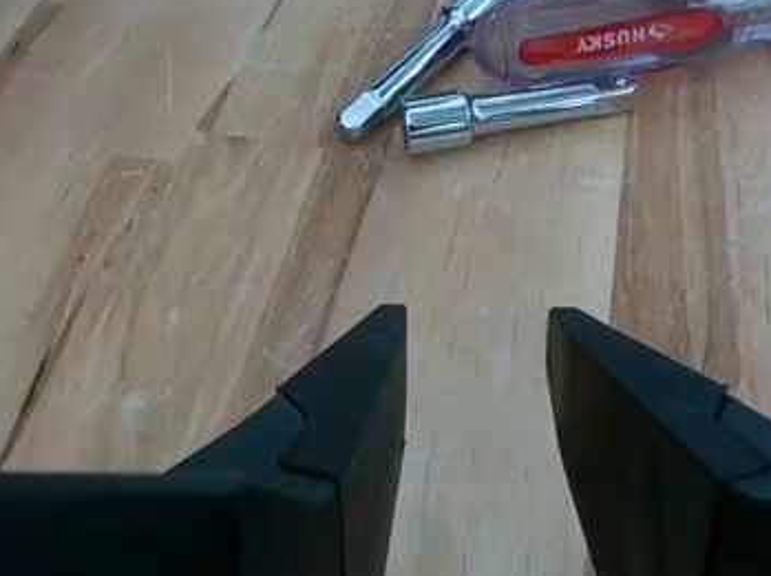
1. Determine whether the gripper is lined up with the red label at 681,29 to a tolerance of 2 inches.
No.
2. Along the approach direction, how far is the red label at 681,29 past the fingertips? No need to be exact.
Around 5 inches.
